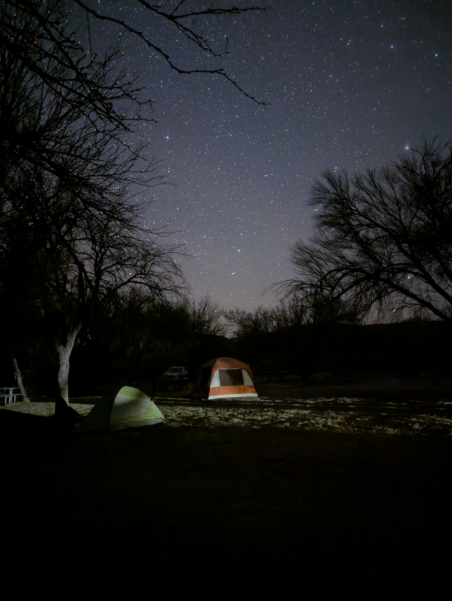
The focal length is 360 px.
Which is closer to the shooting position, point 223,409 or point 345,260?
point 345,260

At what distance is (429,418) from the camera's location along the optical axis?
31.0ft

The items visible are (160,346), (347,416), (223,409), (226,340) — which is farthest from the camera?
(226,340)

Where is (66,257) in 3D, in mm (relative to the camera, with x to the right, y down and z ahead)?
(-3377, -901, 7650)

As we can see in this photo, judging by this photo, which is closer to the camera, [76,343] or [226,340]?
[76,343]

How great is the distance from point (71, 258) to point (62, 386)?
22.1 ft

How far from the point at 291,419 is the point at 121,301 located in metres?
5.74

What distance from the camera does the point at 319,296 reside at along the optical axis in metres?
8.35

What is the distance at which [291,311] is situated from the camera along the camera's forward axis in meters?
9.20

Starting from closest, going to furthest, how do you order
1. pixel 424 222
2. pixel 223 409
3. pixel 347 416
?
1. pixel 424 222
2. pixel 347 416
3. pixel 223 409

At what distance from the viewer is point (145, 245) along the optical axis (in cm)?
584

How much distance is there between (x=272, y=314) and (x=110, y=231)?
3929 centimetres

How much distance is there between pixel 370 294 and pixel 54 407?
1212cm

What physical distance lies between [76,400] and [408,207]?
1687 centimetres

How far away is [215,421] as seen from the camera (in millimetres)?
9808

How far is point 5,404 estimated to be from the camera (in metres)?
15.2

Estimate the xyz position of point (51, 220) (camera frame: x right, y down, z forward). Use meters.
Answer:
(-2.23, -1.02, 4.61)

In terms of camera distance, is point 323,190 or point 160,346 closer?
point 323,190

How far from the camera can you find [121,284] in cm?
892

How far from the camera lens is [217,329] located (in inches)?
1686

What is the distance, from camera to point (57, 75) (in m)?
3.65

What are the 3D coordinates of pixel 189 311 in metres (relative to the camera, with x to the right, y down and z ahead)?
(-3.87, 1.21, 38.38)

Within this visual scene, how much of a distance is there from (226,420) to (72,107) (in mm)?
8531
